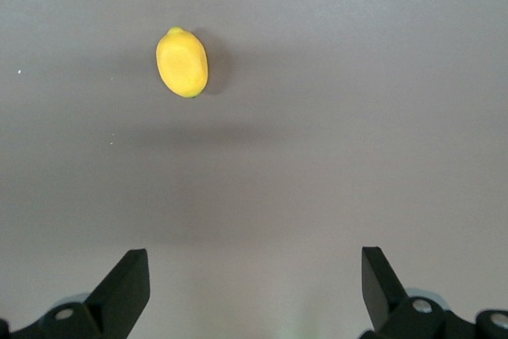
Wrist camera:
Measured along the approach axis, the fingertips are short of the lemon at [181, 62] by 302 mm.
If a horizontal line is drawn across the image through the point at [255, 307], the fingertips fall above it.
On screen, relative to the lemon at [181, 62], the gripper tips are lower.
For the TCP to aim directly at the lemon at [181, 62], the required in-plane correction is 108 mm to the left and 100 mm up.
